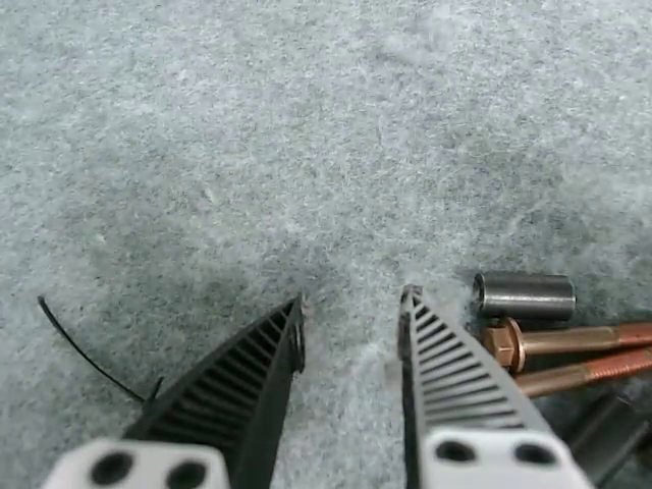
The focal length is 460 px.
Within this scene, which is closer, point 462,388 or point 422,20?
point 462,388

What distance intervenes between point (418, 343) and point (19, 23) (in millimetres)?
310

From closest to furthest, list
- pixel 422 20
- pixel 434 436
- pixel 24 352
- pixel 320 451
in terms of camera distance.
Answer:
pixel 434 436 < pixel 320 451 < pixel 24 352 < pixel 422 20

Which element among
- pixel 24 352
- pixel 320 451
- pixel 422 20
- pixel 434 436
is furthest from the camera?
pixel 422 20

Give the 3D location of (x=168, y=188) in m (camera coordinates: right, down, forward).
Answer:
(-0.074, -0.025, 0.214)

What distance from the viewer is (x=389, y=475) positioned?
154 mm

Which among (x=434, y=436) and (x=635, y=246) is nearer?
(x=434, y=436)

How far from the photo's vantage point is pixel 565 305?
0.165m

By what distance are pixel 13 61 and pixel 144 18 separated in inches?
3.04

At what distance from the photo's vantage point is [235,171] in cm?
21.7

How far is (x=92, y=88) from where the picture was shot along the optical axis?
0.813 feet

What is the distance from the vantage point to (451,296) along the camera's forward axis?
0.182 metres

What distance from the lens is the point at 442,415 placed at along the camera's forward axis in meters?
0.088

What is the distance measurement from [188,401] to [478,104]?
199mm

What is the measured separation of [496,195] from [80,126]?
0.677 feet

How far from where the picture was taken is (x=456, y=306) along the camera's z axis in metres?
0.180

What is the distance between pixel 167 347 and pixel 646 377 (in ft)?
0.578

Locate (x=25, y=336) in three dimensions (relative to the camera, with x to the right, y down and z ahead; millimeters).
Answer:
(-121, 37, 186)

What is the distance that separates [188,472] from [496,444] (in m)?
0.051

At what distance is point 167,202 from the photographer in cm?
21.1

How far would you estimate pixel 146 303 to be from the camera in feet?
0.618

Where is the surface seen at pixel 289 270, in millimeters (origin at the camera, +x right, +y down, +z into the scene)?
(-15, 11, 191)

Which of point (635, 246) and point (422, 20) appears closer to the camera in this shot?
point (635, 246)
